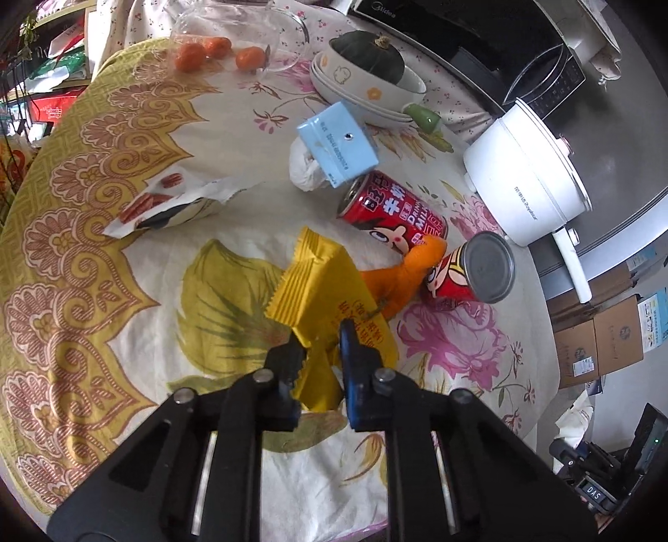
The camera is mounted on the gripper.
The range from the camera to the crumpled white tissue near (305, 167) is 17.6 centimeters.
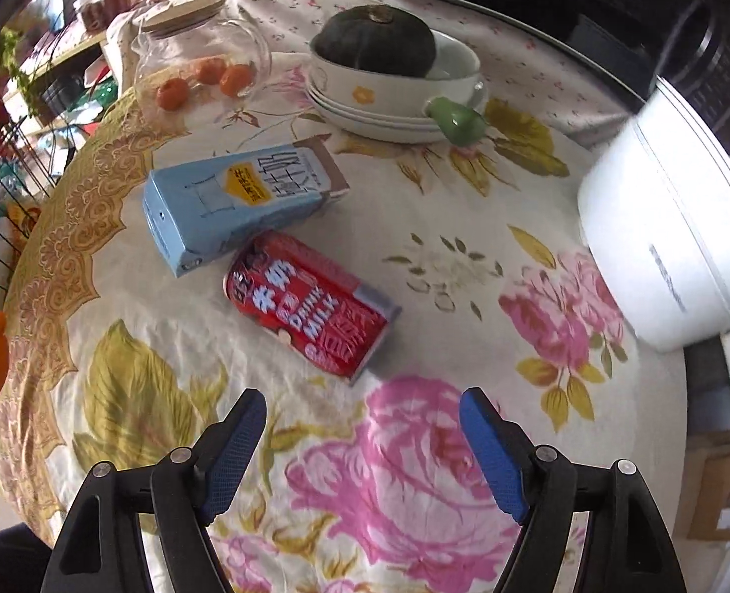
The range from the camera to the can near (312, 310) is 13.7 centimeters.
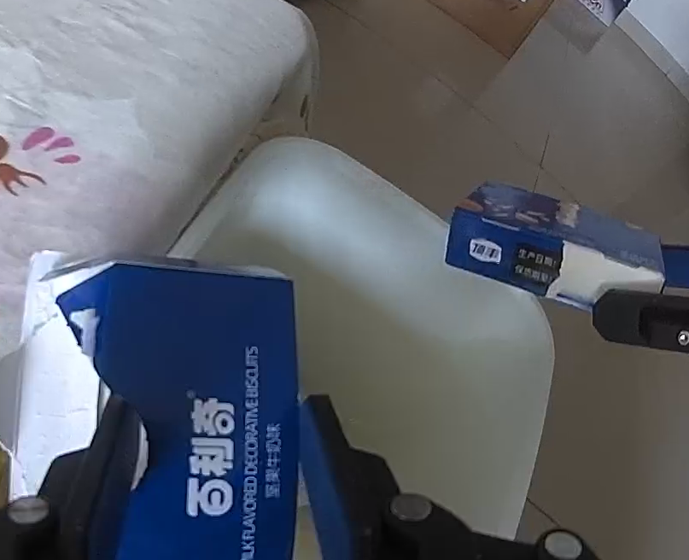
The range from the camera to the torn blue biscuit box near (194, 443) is 10.7 centimeters.
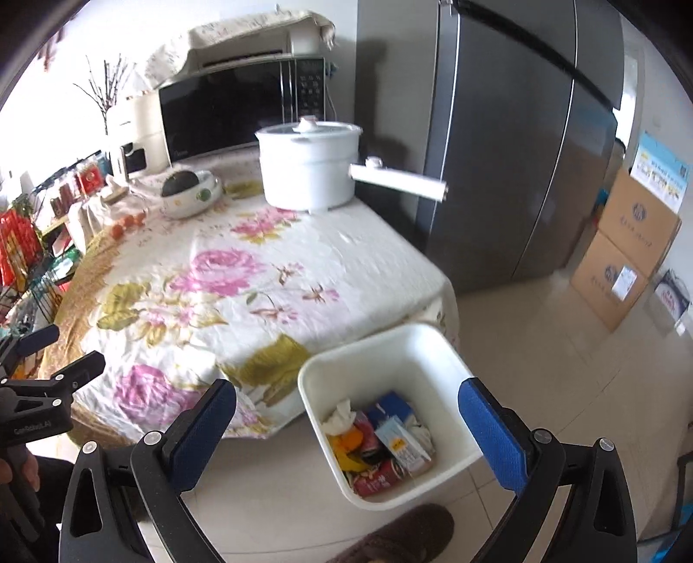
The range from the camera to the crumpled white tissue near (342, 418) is 44.9 centimeters.
